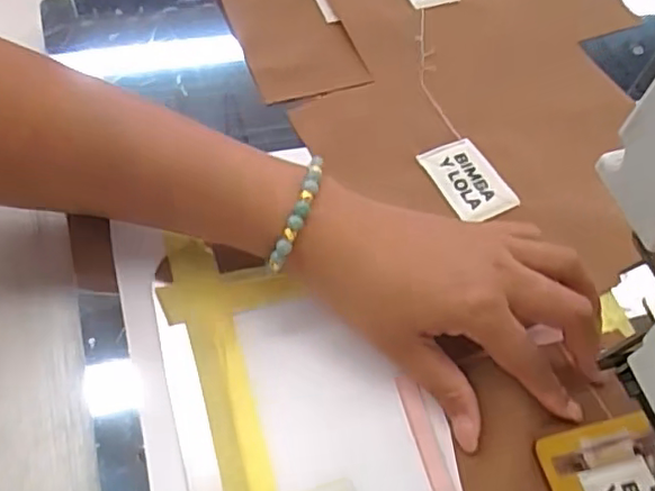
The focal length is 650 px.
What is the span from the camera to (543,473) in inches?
12.23

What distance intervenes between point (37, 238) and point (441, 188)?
241mm

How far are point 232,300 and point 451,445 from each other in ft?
0.442

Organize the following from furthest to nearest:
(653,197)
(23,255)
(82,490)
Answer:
(23,255), (82,490), (653,197)

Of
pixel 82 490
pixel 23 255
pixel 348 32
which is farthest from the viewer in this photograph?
pixel 348 32

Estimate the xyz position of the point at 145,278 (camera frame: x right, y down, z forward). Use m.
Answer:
(-0.098, 0.018, 0.351)

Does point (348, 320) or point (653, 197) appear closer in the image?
point (653, 197)

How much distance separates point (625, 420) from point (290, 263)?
186 millimetres

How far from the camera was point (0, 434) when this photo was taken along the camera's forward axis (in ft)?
1.047

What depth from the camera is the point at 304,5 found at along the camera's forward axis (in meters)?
0.474

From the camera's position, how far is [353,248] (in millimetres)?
309

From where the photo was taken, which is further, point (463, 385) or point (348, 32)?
point (348, 32)

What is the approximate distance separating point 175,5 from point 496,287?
307 millimetres

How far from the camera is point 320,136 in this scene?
0.420 meters

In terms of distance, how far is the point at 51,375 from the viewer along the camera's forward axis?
1.117 feet

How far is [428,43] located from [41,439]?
1.149 ft

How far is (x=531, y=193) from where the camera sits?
0.403 meters

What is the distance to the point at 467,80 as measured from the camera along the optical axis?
45.4cm

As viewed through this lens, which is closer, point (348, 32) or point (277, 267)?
point (277, 267)

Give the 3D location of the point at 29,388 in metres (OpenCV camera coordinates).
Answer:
(-0.156, 0.075, 0.335)

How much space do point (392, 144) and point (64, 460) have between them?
26.1cm

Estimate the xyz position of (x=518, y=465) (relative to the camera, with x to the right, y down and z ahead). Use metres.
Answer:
(0.092, 0.107, 0.312)

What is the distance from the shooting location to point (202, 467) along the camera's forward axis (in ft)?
1.073
